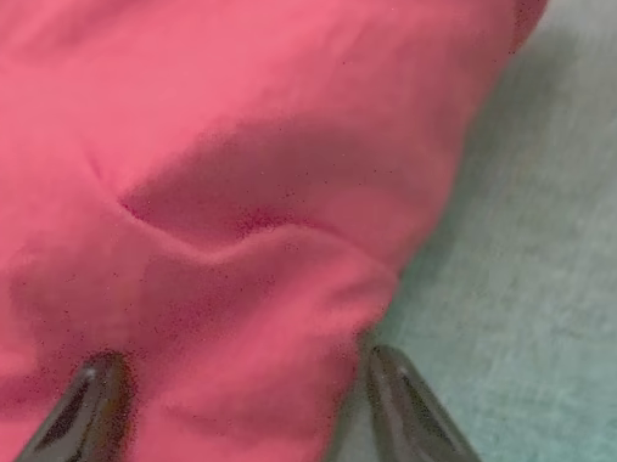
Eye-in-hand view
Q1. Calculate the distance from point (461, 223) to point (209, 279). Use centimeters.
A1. 5.9

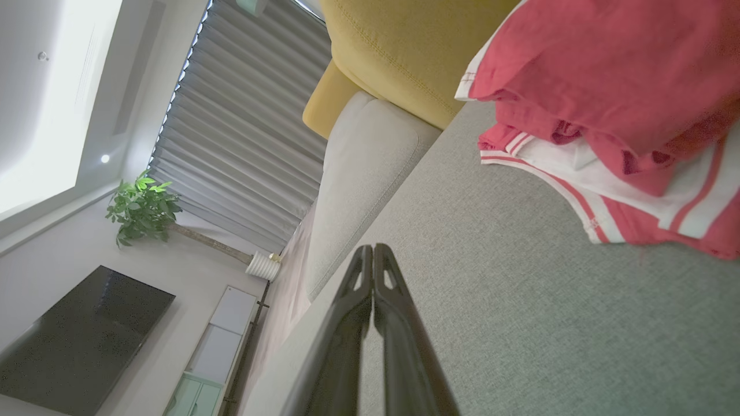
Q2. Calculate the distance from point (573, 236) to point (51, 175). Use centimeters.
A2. 393.5

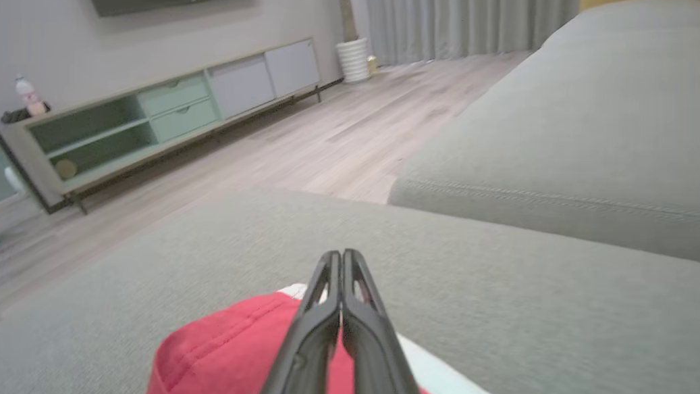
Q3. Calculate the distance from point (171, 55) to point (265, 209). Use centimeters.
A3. 235.7

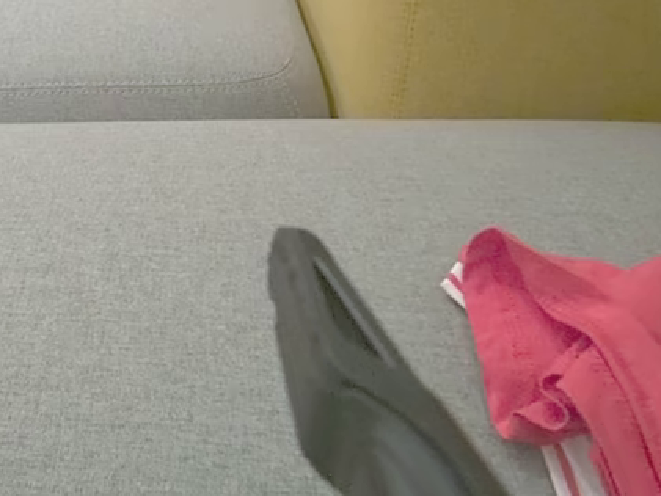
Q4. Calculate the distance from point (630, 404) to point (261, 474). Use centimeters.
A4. 11.6

